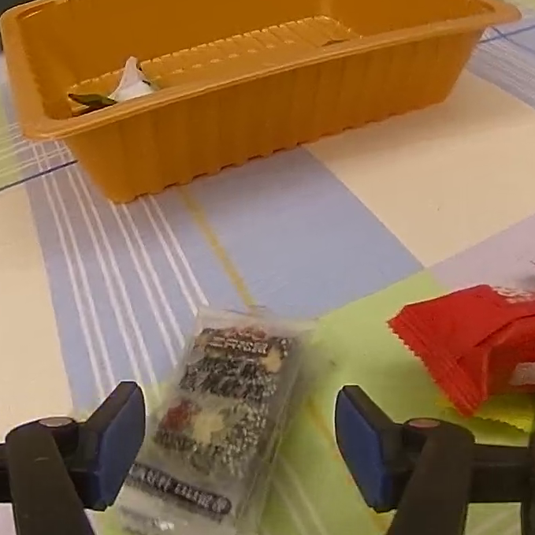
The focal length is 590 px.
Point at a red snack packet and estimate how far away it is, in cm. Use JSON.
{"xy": [485, 339], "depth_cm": 15.7}
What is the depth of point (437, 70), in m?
0.309
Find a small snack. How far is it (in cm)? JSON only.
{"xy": [197, 478], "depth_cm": 15.4}
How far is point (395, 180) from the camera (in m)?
0.286
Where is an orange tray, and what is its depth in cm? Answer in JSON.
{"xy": [236, 48], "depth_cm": 42.0}
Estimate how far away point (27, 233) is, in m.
0.288
